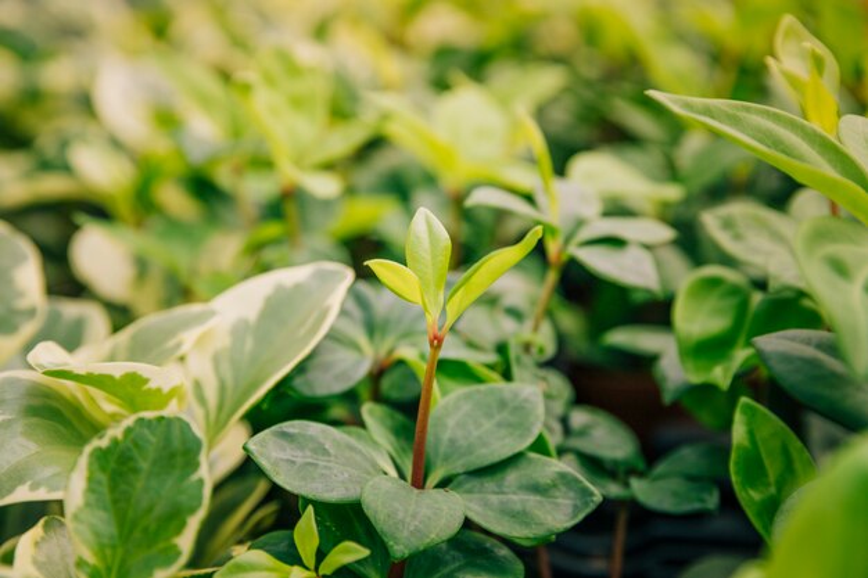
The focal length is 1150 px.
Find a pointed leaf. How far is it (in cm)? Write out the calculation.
Location: (766, 463)
Edges: (757, 404), (770, 539)
Size in pixels = sqrt((770 - 757)^2 + (539 - 404)^2) = 136 px
True size: about 3.0 cm
Depth = focal length * true size / size in pixels = 1150 * 3.0 / 136 = 25.4 cm
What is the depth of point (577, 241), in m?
0.288
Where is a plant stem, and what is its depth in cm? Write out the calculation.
Location: (424, 410)
Edges: (415, 487), (436, 330)
Size in pixels = sqrt((436 - 415)^2 + (487 - 330)^2) = 158 px
True size: about 3.4 cm
Depth = focal length * true size / size in pixels = 1150 * 3.4 / 158 = 24.7 cm
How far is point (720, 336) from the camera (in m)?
0.282
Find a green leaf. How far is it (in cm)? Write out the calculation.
Location: (261, 338)
Edges: (194, 413), (330, 264)
Size in pixels = sqrt((330 - 194)^2 + (413 - 264)^2) = 202 px
True size: about 5.1 cm
Depth = focal length * true size / size in pixels = 1150 * 5.1 / 202 = 29.0 cm
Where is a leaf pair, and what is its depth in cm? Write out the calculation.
Location: (437, 269)
Edges: (377, 277), (530, 251)
Size in pixels = sqrt((530 - 377)^2 + (277 - 251)^2) = 155 px
True size: about 3.2 cm
Depth = focal length * true size / size in pixels = 1150 * 3.2 / 155 = 23.7 cm
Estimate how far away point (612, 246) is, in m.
0.291
